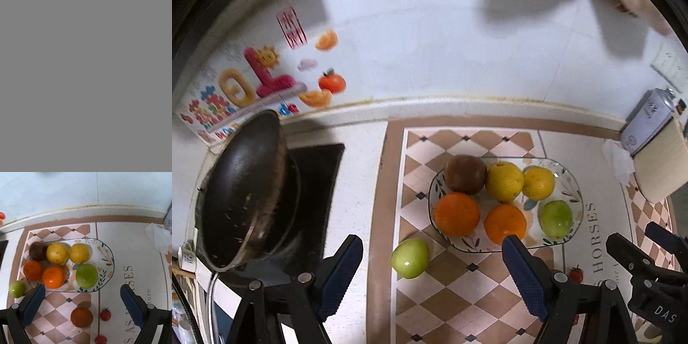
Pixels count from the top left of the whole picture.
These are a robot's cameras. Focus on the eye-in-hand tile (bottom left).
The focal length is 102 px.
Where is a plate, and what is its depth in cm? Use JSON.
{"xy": [107, 250], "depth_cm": 27.9}
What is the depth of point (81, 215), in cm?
37.1
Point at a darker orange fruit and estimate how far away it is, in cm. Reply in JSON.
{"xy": [81, 316], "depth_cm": 20.1}
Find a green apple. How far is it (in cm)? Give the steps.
Location: (86, 276)
Edge pixels: (86, 263), (87, 289)
Size in the image = √((87 − 86)² + (289 − 263)²) = 26 px
Actual size ≈ 6.0 cm
Distance = focal length × actual size / size in the image = 102 × 6.0 / 26 = 23.5 cm
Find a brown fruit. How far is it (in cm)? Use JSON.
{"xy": [38, 251], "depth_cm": 26.5}
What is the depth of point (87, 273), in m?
0.23
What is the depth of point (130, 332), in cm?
19.8
